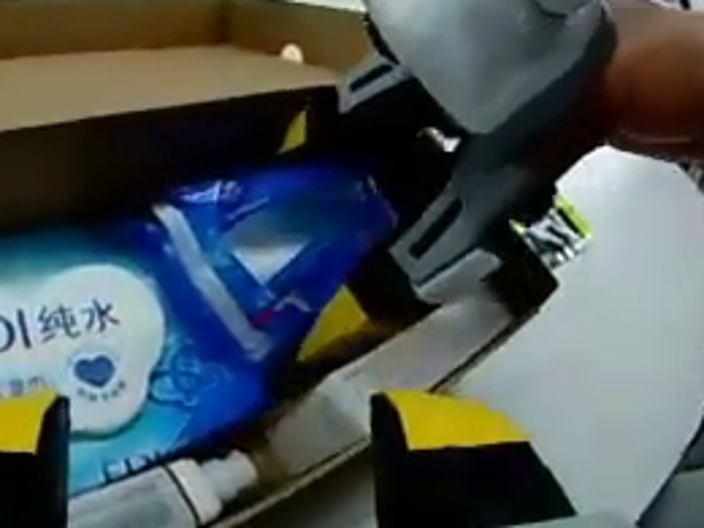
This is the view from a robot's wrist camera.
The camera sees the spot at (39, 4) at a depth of 27.2 cm.
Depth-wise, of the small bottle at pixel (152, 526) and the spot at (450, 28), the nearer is the spot at (450, 28).
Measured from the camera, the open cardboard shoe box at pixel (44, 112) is 20.0 cm away.
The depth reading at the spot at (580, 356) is 39.4 cm.
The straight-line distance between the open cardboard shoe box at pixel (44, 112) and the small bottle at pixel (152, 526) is 16.7 cm.
